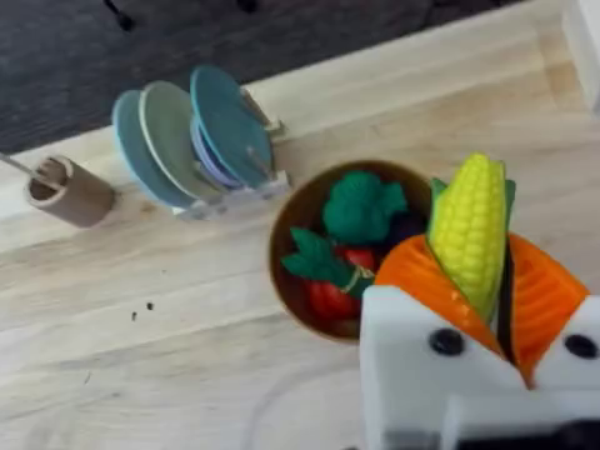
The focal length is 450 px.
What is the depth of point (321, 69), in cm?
51.5
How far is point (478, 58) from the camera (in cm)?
47.6
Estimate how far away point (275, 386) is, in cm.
39.9
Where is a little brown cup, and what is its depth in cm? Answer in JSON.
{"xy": [71, 191], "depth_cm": 46.3}
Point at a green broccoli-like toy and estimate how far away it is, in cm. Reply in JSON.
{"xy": [363, 208], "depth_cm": 32.6}
